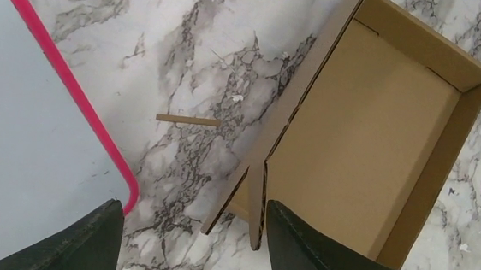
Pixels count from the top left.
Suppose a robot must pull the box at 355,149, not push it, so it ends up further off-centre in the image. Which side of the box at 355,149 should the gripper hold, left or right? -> Right
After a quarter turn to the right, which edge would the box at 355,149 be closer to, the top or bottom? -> Bottom
